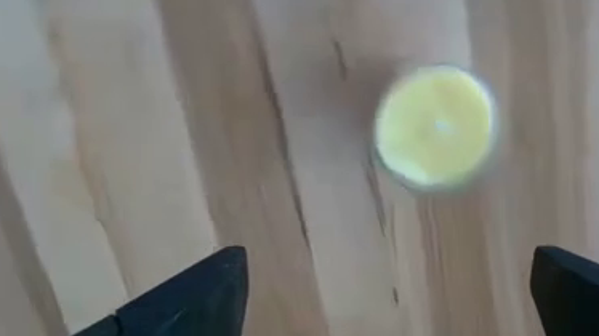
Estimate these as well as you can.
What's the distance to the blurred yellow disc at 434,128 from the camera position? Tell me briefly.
Roughly 20.1 centimetres.

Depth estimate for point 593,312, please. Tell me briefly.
Approximately 7.9 centimetres.

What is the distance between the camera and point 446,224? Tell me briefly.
About 24.8 centimetres from the camera.

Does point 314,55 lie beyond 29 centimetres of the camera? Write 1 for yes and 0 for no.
0

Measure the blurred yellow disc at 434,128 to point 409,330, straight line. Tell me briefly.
Best guess: 11.9 centimetres.

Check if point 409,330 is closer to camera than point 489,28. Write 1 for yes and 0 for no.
0

